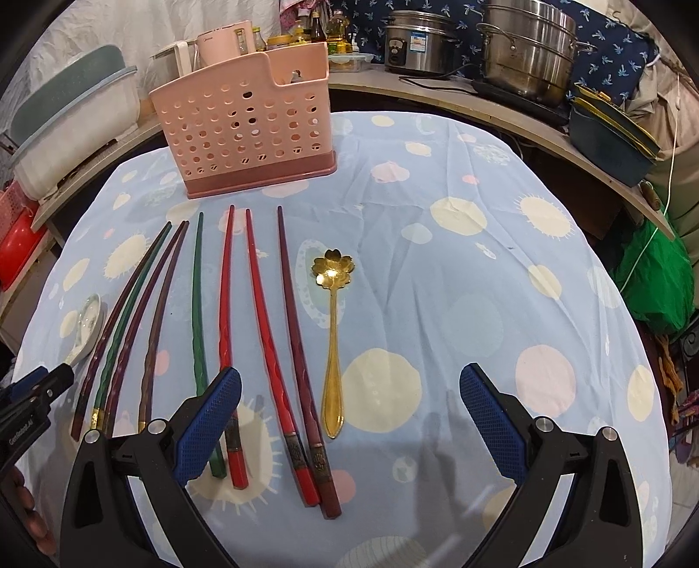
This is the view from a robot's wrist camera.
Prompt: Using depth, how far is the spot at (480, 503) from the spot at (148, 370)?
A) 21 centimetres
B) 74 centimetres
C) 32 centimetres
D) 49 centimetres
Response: A

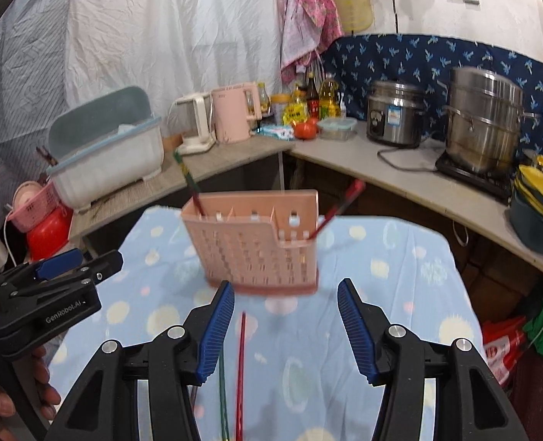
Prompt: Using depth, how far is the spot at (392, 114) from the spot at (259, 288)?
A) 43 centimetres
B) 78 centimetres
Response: B

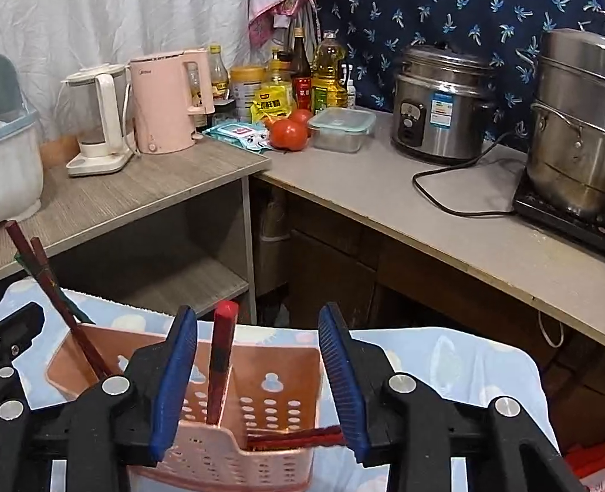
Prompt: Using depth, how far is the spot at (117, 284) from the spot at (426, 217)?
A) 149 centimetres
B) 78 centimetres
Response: B

